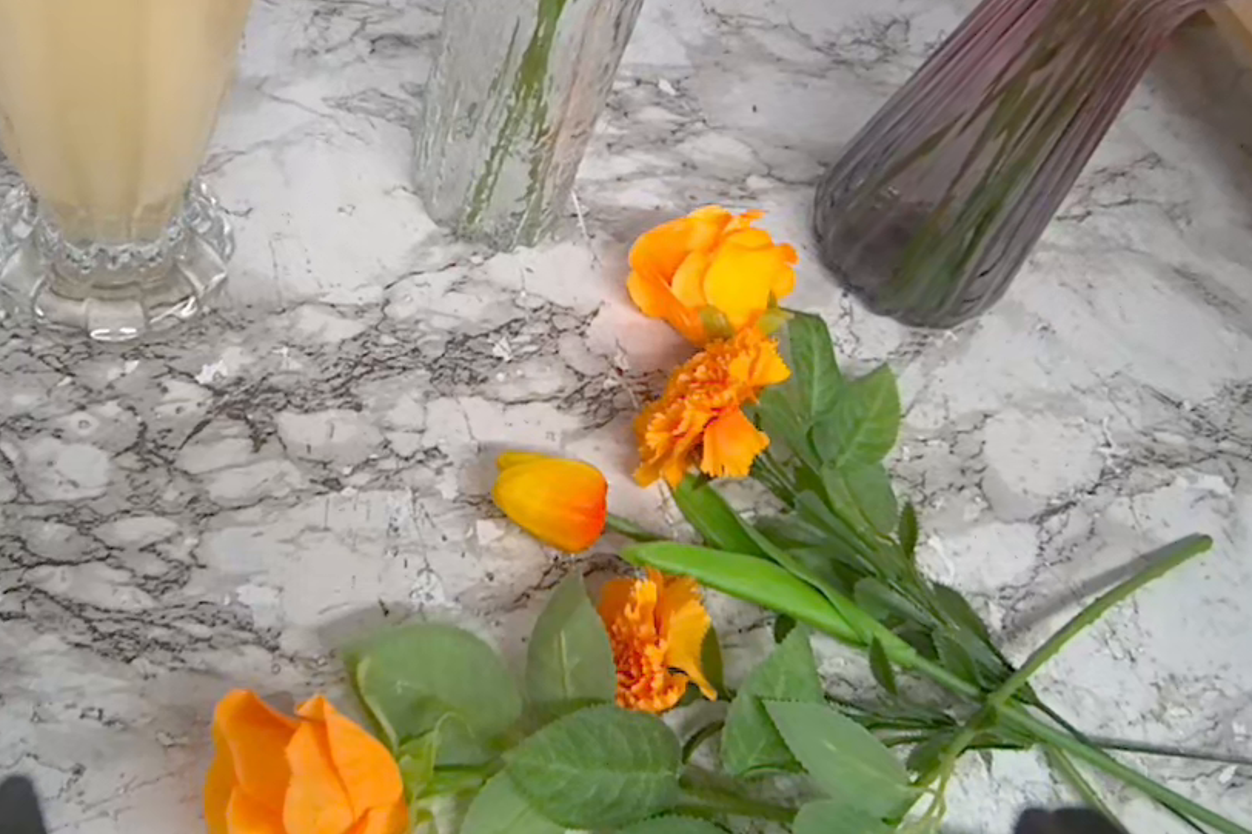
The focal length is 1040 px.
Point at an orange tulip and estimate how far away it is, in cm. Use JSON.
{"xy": [553, 493], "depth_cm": 37.0}
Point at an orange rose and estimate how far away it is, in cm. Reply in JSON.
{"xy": [307, 788], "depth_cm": 28.1}
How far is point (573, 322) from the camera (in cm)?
45.7
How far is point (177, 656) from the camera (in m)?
0.340
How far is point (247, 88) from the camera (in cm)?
48.9
